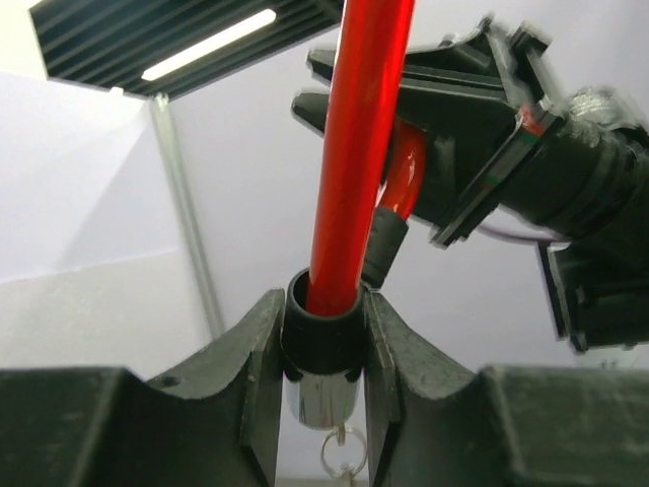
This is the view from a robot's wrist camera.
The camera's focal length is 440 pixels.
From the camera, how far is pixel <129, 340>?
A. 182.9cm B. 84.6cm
B
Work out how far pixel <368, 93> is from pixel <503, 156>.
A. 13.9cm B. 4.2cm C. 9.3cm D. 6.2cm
C
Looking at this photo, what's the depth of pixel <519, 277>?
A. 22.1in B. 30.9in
B
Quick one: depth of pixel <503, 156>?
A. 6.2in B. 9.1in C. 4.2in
A
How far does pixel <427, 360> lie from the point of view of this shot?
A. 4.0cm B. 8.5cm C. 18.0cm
B
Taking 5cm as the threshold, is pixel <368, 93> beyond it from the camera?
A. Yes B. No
A
